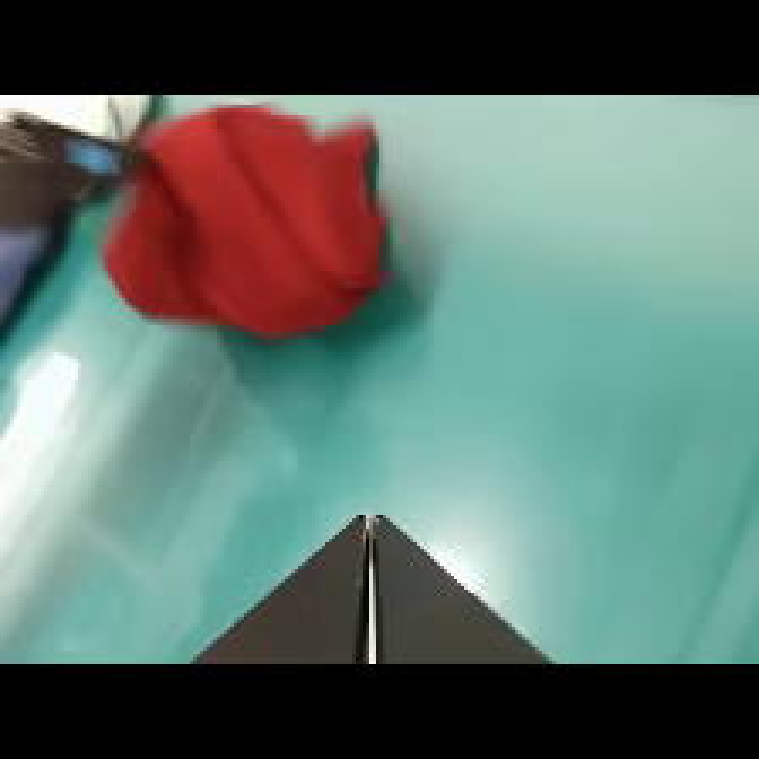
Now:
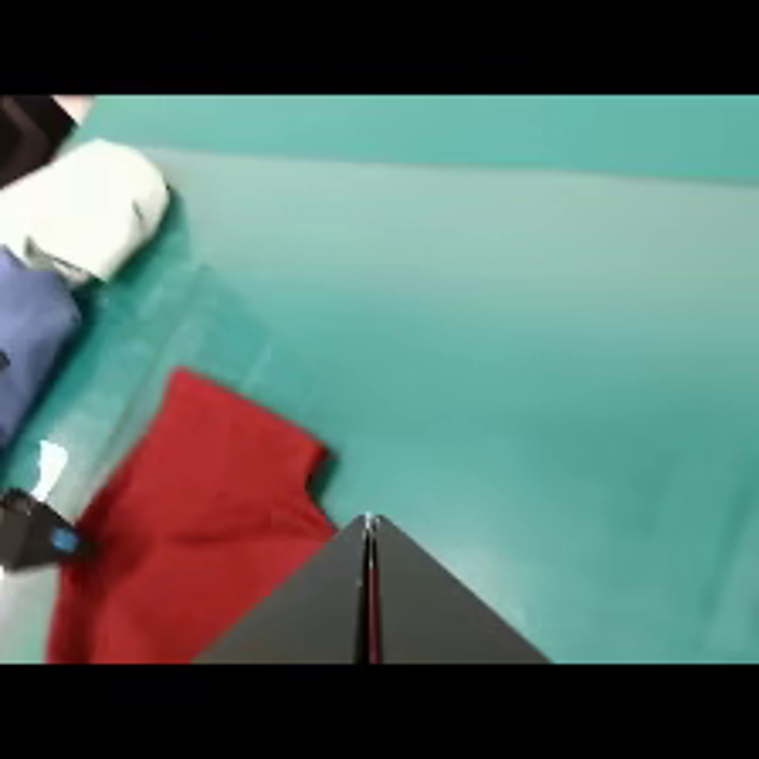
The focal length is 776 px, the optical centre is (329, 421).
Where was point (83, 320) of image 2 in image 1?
[53, 241]
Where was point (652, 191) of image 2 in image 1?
out of view
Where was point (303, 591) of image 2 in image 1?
on the gripper
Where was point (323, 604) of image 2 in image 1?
on the gripper
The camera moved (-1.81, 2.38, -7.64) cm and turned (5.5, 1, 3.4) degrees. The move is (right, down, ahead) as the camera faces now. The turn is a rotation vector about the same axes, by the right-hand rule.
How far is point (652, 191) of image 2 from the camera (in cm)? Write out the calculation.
Same point in image 1: out of view, so can't triangulate
Depth by eye ≈ 59.3 cm
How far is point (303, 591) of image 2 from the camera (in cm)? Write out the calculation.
Same point in image 1: it moves with the camera, so can't triangulate
Depth by eye ≈ 12.7 cm
